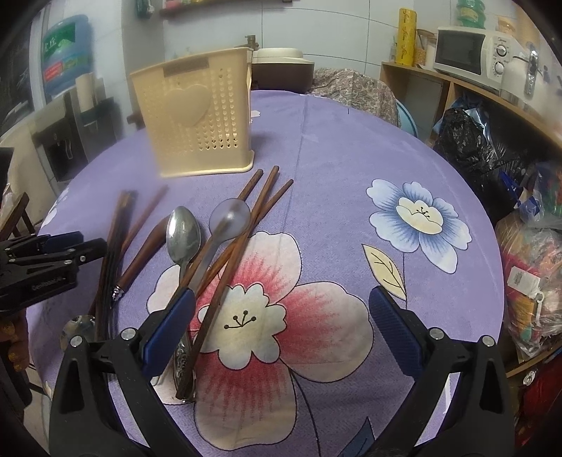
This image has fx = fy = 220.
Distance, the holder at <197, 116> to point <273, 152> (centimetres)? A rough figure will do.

About 13 centimetres.

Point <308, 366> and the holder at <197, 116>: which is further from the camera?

The holder at <197, 116> is farther.

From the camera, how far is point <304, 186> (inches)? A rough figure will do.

About 10 inches.

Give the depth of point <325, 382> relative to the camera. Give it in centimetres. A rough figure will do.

The depth is 11 centimetres.

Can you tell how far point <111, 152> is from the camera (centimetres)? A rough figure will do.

Depth: 36 centimetres.

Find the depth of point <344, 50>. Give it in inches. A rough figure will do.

I'd say 34 inches.

